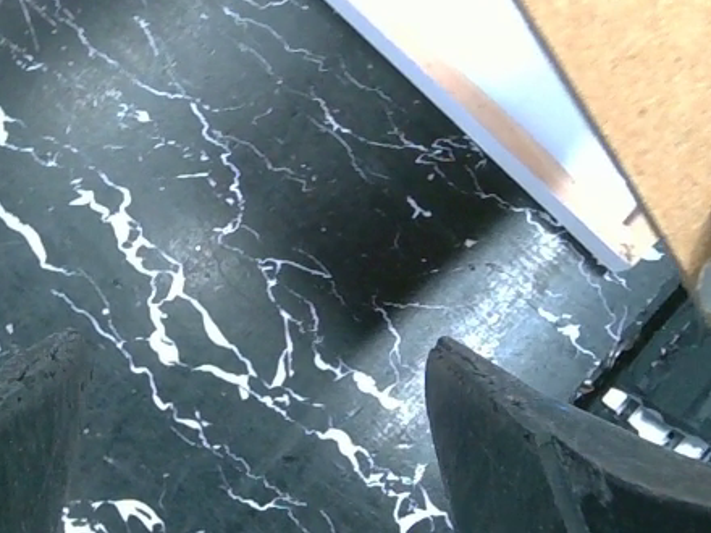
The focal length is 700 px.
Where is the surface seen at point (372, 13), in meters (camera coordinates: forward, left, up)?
(0.393, -0.008, 0.141)

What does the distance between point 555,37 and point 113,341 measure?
32.8 cm

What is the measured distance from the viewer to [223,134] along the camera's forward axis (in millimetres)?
389

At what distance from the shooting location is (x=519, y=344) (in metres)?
0.399

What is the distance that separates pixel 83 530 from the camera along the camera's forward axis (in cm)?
35.5

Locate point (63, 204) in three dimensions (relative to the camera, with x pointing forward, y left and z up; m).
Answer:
(0.372, 0.163, 0.035)

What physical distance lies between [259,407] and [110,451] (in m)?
0.083

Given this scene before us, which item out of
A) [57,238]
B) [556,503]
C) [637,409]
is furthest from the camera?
[637,409]

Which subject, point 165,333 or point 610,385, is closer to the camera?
point 165,333

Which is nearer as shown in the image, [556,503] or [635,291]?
[556,503]

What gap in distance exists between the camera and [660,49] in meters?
0.091

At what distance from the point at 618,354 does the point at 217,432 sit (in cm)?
22.7

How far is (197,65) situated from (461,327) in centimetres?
20.9

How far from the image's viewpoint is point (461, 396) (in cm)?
12.8

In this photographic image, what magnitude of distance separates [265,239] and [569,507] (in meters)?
0.313

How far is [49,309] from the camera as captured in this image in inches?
14.36

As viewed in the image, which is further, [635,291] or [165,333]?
[635,291]

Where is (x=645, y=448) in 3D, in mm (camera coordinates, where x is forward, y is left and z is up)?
(95, -37, -23)

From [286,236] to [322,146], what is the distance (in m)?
0.056

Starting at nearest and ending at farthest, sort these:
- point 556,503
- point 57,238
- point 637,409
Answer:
point 556,503 < point 57,238 < point 637,409

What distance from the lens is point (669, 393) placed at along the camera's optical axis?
0.411m

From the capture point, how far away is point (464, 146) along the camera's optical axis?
16.03 inches

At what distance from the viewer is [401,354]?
1.278 feet
